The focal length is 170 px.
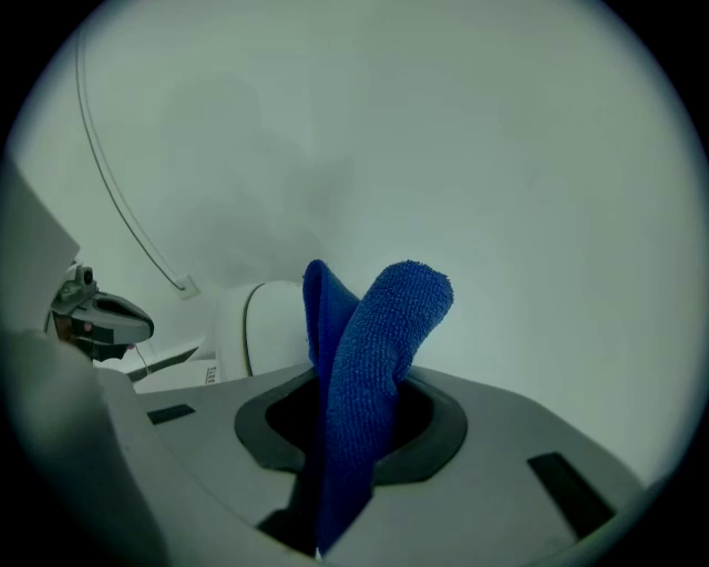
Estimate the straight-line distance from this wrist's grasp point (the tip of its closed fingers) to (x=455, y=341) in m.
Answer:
0.255

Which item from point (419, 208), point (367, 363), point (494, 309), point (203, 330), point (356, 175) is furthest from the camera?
point (203, 330)

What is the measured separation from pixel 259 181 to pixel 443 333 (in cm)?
67.3

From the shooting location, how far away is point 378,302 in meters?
0.077

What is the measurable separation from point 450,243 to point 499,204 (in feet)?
0.308

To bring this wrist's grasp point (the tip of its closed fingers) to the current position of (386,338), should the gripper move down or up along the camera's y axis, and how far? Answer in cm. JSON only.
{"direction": "up", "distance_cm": 2.9}

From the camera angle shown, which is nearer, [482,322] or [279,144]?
[482,322]

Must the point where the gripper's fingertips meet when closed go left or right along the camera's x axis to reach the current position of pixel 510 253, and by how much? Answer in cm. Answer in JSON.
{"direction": "right", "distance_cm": 22.3}

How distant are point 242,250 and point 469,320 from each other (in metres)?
0.724

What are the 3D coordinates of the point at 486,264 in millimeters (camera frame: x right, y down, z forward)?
(192, -24, 207)

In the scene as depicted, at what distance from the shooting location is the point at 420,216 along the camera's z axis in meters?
0.275

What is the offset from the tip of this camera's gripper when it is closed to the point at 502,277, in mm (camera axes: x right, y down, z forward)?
(218, -58, 88)

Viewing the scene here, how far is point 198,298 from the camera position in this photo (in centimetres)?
54.5

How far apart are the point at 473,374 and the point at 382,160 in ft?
1.483

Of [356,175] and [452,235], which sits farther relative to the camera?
[356,175]

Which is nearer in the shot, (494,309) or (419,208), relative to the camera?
(494,309)

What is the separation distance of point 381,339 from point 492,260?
0.235m

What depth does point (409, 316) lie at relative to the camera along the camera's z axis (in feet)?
0.242

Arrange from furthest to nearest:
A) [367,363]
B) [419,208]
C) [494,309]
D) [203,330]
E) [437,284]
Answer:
[203,330], [419,208], [494,309], [437,284], [367,363]

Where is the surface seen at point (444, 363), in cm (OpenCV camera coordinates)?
(17.4, 16.1, 28.3)

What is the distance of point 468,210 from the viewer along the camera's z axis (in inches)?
8.20

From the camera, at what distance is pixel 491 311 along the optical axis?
8.49 inches

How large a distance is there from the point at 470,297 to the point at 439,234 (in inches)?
4.57

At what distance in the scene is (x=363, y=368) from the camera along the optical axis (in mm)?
61

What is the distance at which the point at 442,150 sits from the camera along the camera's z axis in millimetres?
207

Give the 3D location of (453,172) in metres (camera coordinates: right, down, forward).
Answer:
(0.150, -0.165, 0.207)

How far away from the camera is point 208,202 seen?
1.359ft
